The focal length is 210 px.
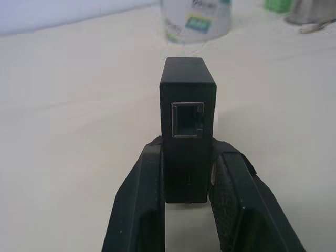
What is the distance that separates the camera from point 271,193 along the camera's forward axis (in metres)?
0.063

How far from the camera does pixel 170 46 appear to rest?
284 mm

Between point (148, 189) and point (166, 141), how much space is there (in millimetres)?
24

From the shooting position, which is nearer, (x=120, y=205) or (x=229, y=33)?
(x=120, y=205)

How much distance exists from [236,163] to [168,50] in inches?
9.23

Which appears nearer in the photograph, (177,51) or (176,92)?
(176,92)

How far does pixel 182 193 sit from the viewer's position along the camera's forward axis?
0.295 feet

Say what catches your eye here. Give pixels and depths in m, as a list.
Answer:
- small black box (188, 120): 0.080 m

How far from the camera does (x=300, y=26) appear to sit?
272 millimetres

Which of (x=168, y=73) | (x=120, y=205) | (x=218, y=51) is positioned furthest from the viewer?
(x=218, y=51)

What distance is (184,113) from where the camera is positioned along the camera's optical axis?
0.260ft

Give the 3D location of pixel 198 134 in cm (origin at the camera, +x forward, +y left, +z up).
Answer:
(8.0, -1.2, -0.3)

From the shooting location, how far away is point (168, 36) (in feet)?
0.957

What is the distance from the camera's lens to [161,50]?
0.911ft

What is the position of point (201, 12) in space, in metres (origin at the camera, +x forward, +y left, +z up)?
(0.256, -0.041, 0.143)

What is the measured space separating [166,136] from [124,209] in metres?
0.032

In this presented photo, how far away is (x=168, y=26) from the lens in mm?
284
